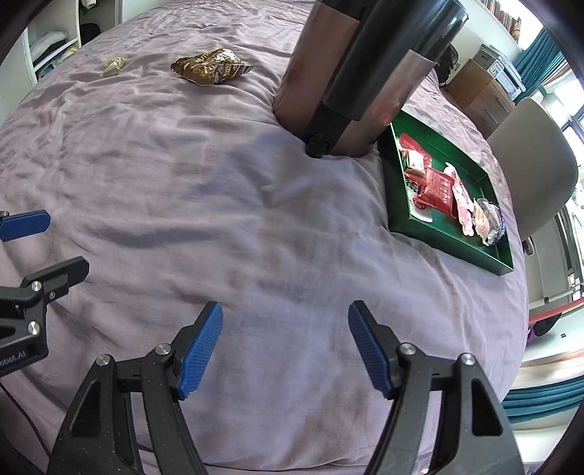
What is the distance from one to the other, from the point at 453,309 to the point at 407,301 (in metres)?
0.08

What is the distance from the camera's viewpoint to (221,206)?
175 millimetres

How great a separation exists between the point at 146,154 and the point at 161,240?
9.3 cm

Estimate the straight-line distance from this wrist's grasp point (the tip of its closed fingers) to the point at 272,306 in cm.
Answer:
2.5

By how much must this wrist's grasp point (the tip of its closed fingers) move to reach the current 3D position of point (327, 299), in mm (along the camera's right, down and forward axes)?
(31, 4, 33)

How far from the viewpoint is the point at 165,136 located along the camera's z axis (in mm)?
180

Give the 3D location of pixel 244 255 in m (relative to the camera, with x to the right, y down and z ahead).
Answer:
(-0.030, 0.008, 0.162)

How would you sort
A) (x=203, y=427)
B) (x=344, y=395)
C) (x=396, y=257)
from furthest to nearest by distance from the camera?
1. (x=396, y=257)
2. (x=344, y=395)
3. (x=203, y=427)

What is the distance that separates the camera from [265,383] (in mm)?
135

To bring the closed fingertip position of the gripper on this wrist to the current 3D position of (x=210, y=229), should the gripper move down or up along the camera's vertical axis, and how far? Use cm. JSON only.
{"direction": "up", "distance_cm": 4.8}

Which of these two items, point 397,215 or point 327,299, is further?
point 397,215

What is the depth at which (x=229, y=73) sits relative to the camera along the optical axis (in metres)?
0.22

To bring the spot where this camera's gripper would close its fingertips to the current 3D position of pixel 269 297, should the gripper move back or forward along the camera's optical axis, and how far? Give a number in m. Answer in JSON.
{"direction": "forward", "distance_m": 0.024}

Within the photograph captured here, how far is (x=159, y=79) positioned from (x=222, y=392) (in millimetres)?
356

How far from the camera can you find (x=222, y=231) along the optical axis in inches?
6.51

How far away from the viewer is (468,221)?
0.865ft

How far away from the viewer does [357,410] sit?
13.7 cm

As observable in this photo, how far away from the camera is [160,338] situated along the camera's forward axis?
124 mm

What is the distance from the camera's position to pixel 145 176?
16.4 centimetres

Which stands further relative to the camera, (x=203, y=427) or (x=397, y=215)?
(x=397, y=215)

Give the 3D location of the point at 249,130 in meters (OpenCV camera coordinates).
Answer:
(-0.035, -0.111, 0.198)

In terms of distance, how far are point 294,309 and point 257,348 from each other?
0.124ft

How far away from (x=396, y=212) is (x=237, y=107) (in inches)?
8.23

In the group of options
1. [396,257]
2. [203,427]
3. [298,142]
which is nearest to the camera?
[203,427]

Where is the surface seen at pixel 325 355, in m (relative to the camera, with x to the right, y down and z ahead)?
(0.030, 0.083, 0.151)

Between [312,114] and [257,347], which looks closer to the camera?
[257,347]

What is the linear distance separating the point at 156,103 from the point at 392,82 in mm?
253
